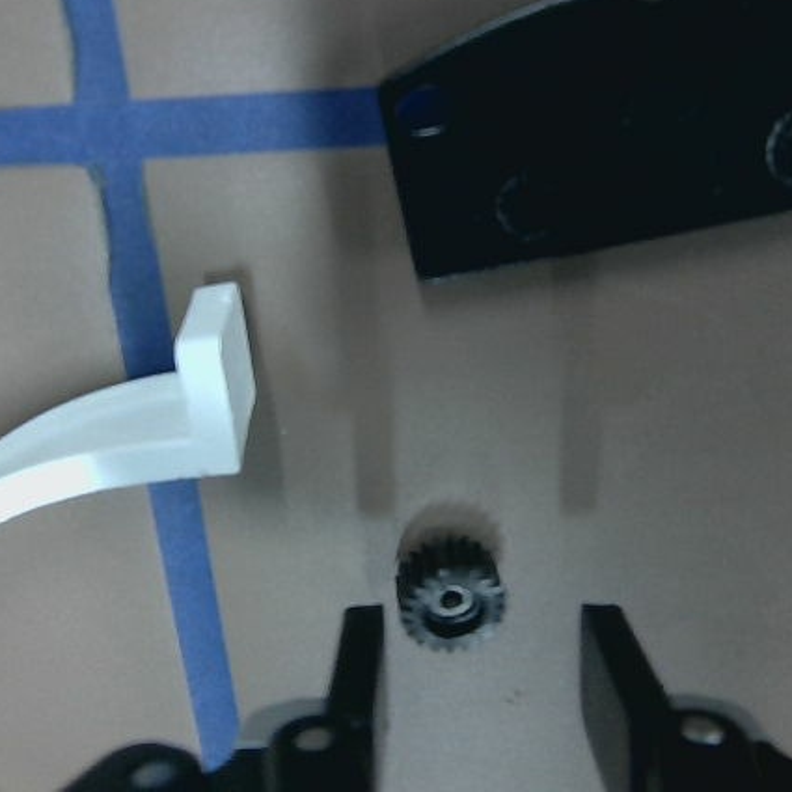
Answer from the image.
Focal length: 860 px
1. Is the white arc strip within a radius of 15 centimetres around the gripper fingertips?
Yes
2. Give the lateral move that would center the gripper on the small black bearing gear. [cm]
Left by 0.5 centimetres
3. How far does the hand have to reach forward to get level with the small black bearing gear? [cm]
Around 1.6 centimetres
